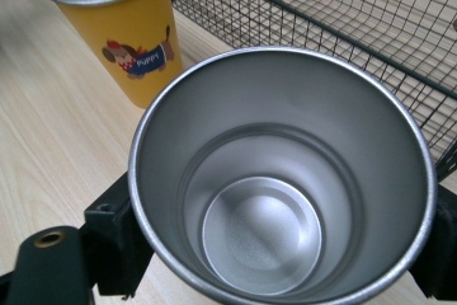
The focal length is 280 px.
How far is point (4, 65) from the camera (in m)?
0.312
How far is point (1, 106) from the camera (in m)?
0.279
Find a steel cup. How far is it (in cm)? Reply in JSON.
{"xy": [281, 177], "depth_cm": 11.9}
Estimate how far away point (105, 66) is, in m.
0.222
